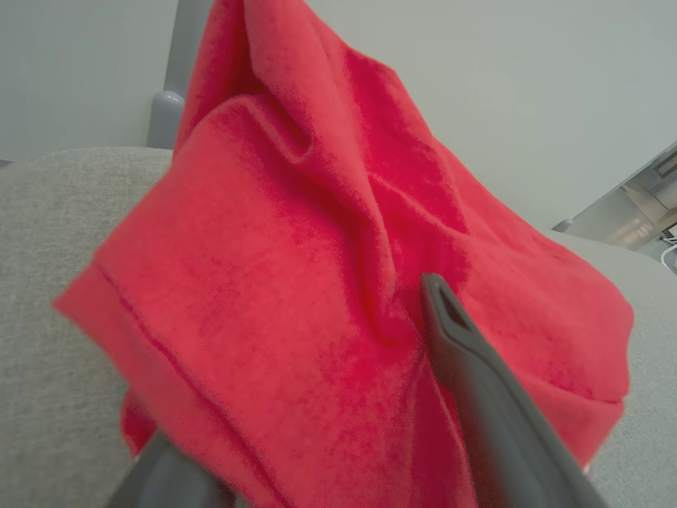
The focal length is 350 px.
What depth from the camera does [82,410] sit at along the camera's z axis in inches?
4.27

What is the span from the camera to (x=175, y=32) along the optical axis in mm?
371

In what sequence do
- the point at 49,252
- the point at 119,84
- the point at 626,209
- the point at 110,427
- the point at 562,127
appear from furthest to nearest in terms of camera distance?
1. the point at 626,209
2. the point at 562,127
3. the point at 119,84
4. the point at 49,252
5. the point at 110,427

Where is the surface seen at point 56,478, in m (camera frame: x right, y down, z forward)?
(-0.082, 0.065, 0.097)

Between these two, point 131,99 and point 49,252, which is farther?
point 131,99

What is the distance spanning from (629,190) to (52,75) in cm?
381.3

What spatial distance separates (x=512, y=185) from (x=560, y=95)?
20.0 centimetres

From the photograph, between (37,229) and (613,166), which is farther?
(613,166)

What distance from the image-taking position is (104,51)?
0.364 meters

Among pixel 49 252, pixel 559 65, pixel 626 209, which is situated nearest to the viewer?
pixel 49 252

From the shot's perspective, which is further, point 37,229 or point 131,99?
point 131,99

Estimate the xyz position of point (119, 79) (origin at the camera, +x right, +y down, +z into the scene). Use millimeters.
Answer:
(-251, -200, 389)

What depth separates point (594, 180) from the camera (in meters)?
0.793

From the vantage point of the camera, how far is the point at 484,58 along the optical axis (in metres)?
0.489

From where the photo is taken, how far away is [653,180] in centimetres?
300.3

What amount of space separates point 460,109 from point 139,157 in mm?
503

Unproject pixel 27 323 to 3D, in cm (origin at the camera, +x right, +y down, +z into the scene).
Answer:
(-11.1, 2.5, 12.0)

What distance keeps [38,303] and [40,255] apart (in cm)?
2.3

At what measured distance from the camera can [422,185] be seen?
0.430ft

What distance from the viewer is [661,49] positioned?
546 millimetres

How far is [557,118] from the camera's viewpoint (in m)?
0.612

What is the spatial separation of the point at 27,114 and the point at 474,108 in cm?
61.1

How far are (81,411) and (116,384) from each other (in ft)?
0.039
